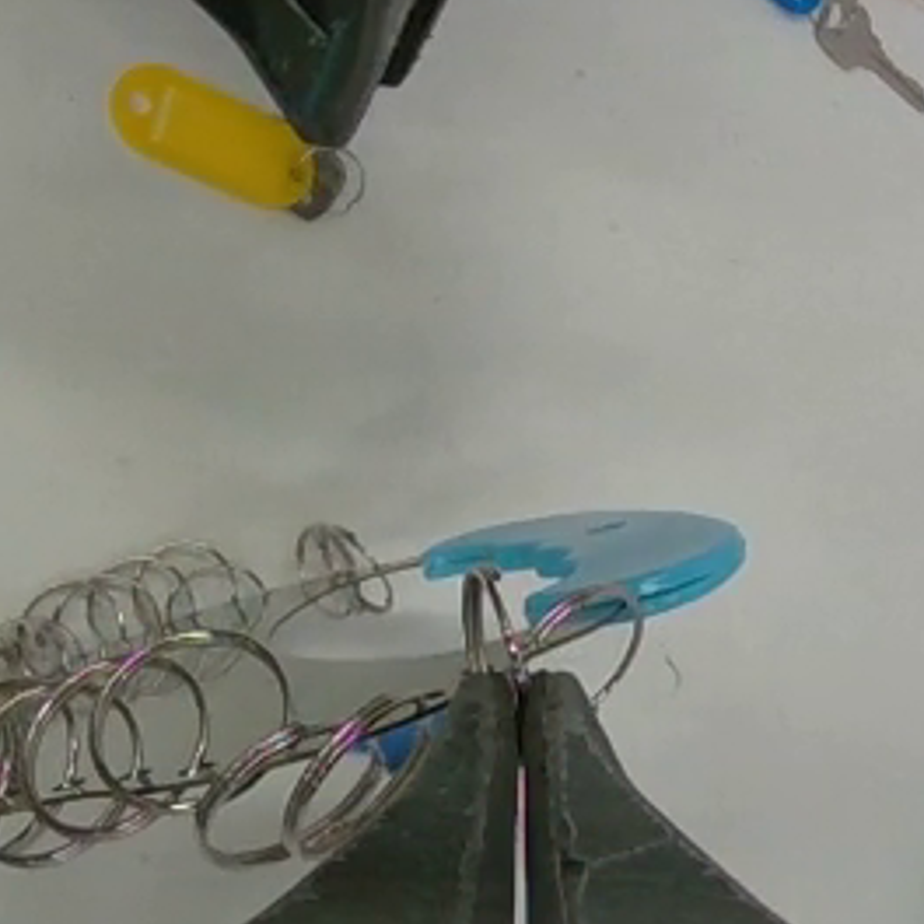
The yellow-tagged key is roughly two centimetres across.
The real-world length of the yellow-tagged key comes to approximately six centimetres.
